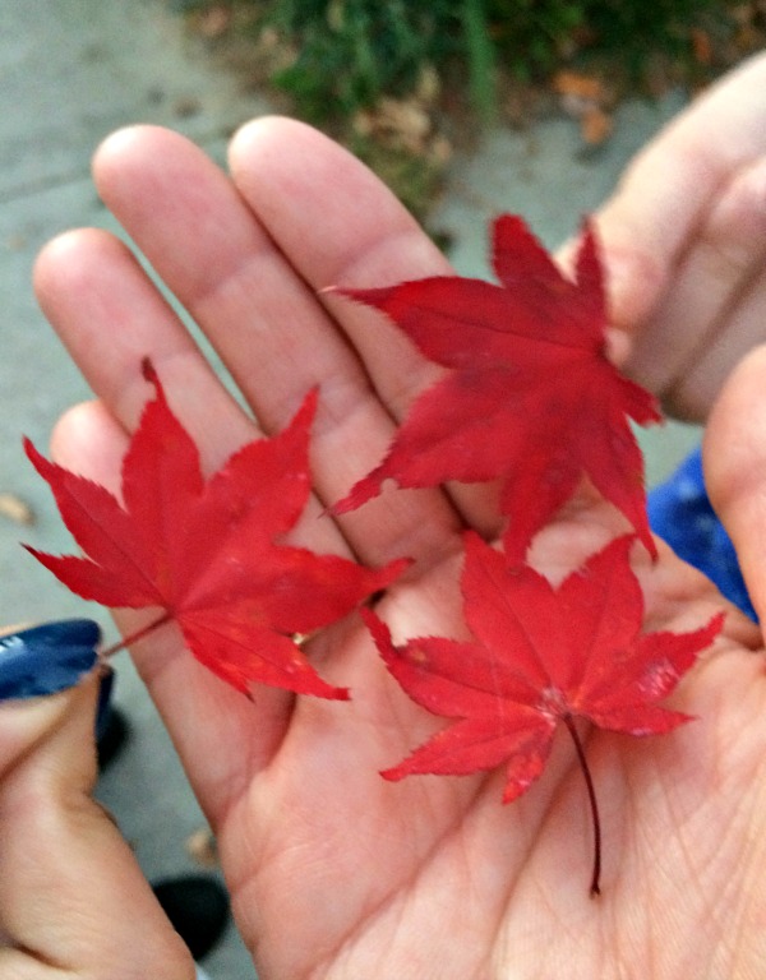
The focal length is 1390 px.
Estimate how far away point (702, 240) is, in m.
0.871
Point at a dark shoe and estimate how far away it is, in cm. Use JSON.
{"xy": [194, 910], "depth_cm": 98.5}
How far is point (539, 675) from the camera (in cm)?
71.7
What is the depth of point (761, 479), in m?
0.736
